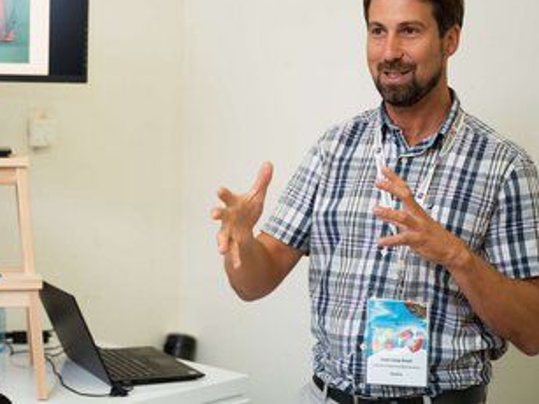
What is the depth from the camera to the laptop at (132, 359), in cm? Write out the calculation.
Edge pixels: (42, 284), (200, 378)
Real size parallel to the image plane ~ 45.0 cm
Apparent size = sqrt((200 - 42)**2 + (378 - 284)**2) = 184 px
Focal length ~ 950 px
Distance = focal length * real size / apparent size = 950 * 45.0 / 184 = 232.3 cm
